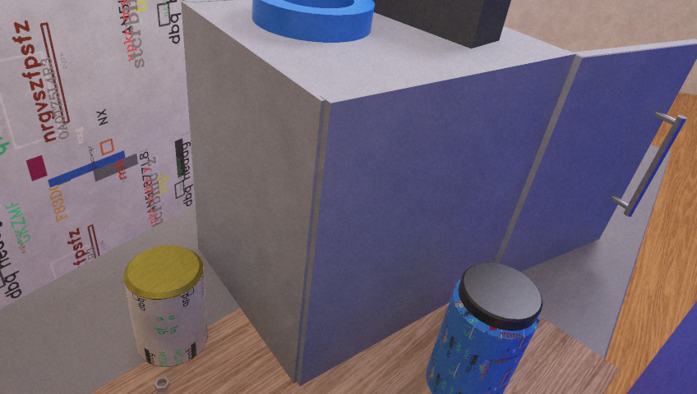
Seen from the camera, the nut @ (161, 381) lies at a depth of 50.1 cm.
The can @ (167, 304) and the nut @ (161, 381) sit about 9.6 cm from each other.
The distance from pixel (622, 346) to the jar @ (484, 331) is 154.7 cm.
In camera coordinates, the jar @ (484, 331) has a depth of 44.0 cm.
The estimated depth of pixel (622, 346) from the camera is 169.3 cm.
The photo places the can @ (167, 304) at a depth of 46.2 cm.
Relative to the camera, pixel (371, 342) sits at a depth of 56.8 cm.
